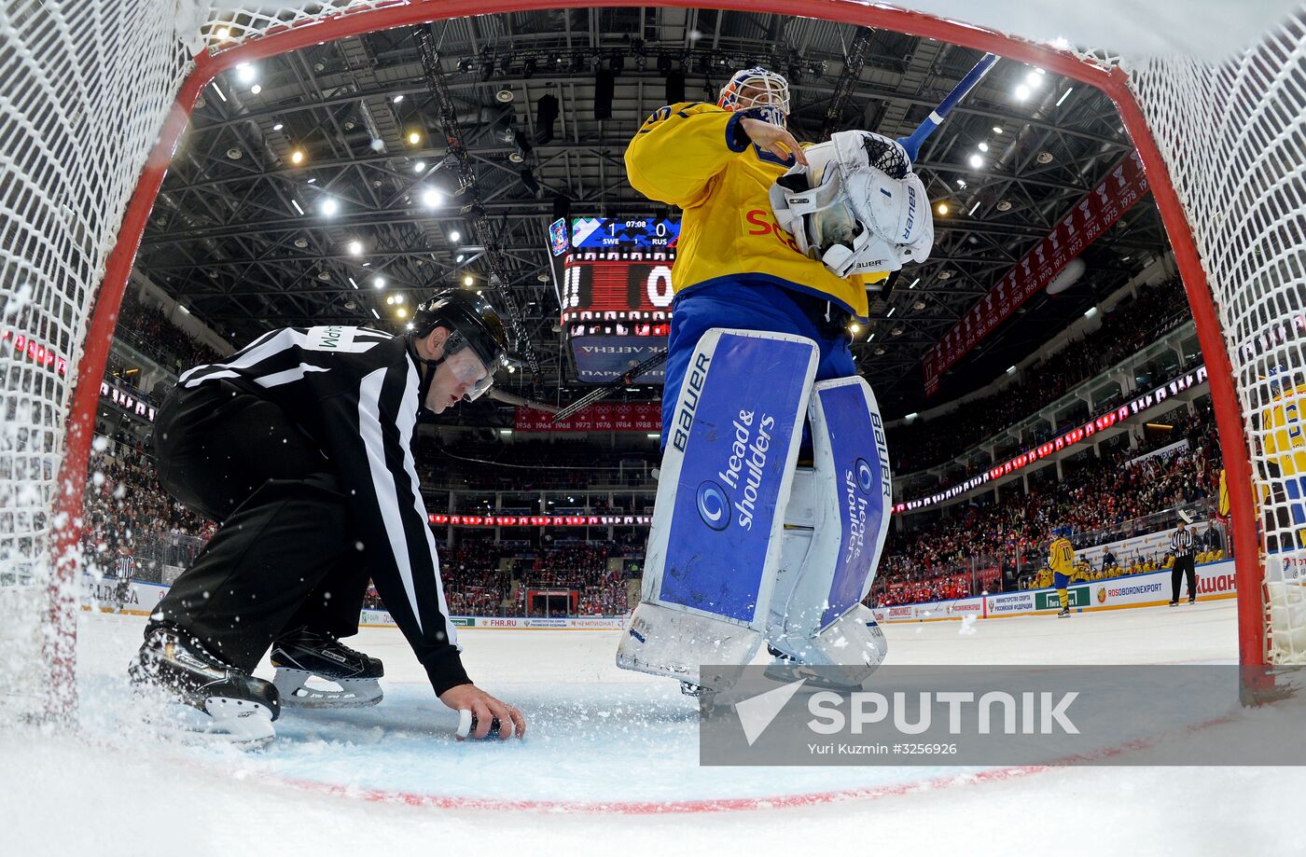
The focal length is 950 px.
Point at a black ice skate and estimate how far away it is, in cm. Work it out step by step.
Pixel: (206, 687)
Endpoints: (141, 645), (274, 732)
Size in pixels = √((274 − 141)² + (732 − 645)²) = 159 px
Real size ≈ 31.8 cm
Distance from the camera = focal length × real size ÷ size in pixels = 950 × 31.8 ÷ 159 = 190.0 cm
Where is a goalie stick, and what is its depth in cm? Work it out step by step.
Pixel: (947, 106)
Endpoints: (907, 156), (994, 54)
Size in pixels = √((994 − 907)² + (156 − 54)²) = 134 px
Real size ≈ 41.6 cm
Distance from the camera = focal length × real size ÷ size in pixels = 950 × 41.6 ÷ 134 = 294.9 cm
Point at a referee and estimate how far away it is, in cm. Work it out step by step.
Pixel: (316, 502)
Endpoints: (215, 713), (437, 294)
Size in pixels = √((437 − 215)² + (713 − 294)²) = 474 px
Real size ≈ 111.7 cm
Distance from the camera = focal length × real size ÷ size in pixels = 950 × 111.7 ÷ 474 = 223.9 cm
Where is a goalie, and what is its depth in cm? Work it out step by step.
Pixel: (768, 387)
Endpoints: (747, 658), (779, 78)
Size in pixels = √((779 − 747)² + (658 − 78)²) = 581 px
Real size ≈ 151.4 cm
Distance from the camera = focal length × real size ÷ size in pixels = 950 × 151.4 ÷ 581 = 247.6 cm
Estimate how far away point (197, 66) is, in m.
2.318
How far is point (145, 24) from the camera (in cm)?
220.6
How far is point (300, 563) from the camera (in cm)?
210.3
